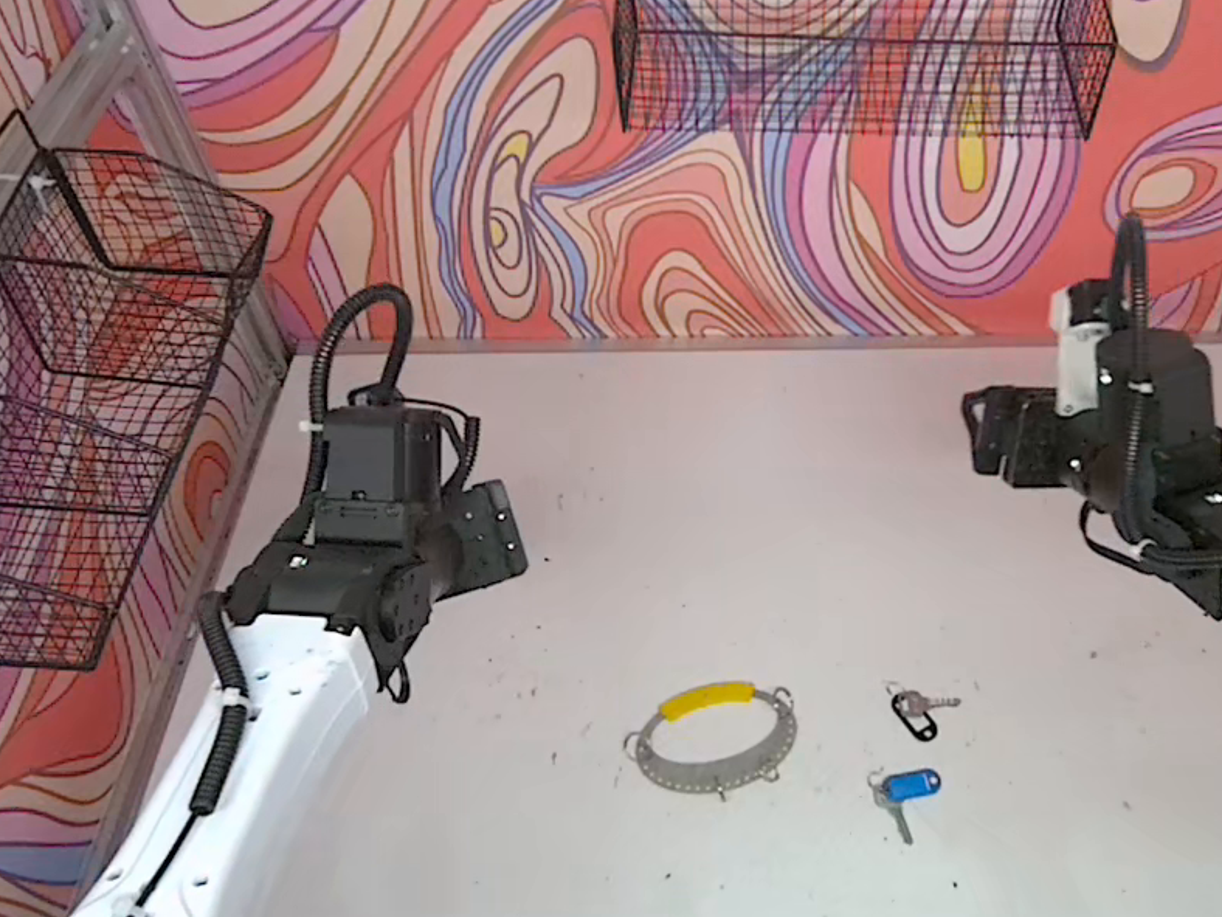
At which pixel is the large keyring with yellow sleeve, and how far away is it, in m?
(721, 776), 0.917 m
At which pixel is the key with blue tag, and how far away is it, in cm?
(921, 784), 91.7 cm
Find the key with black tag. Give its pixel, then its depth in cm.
(912, 705), 96.2 cm
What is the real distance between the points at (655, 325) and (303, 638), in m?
0.774
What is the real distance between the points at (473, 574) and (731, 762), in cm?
29.6
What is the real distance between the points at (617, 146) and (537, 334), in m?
0.264
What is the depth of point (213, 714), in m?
0.501
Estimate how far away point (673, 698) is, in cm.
96.7
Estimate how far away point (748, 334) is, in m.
1.287
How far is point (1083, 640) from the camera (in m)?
1.012
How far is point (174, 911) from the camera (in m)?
0.427
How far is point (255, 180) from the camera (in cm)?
111.0
